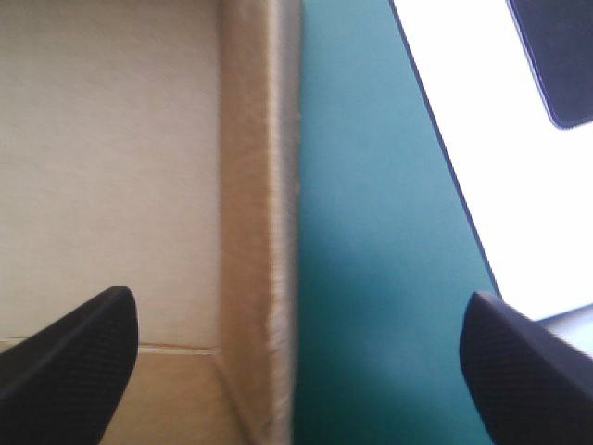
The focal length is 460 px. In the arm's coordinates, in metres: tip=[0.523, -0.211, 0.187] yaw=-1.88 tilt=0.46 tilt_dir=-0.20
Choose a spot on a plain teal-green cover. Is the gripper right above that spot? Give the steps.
Plain teal-green cover: pixel (392, 264)
Spot straight below the gripper: (309, 285)
Gap right in the image: about 0.042 m
Gap up in the image: about 0.012 m
Image right, in the arm's axes = (cos(yaw), sin(yaw)) = (cos(-1.88), sin(-1.88)) = (-0.304, -0.953)
Image up, in the arm's axes = (-sin(yaw), cos(yaw)) = (0.953, -0.304)
Move = gap right * image right + gap up * image up = 0.042 * (-0.304, -0.953) + 0.012 * (0.953, -0.304) = (-0.001, -0.044) m
New position = tip + move = (0.523, -0.211) + (-0.001, -0.044) = (0.522, -0.255) m
Distance to move = sqrt((-0.001)^2 + (-0.044)^2) = 0.044 m
Lined up (within 0.02 m)? 0.044 >= 0.02, so no
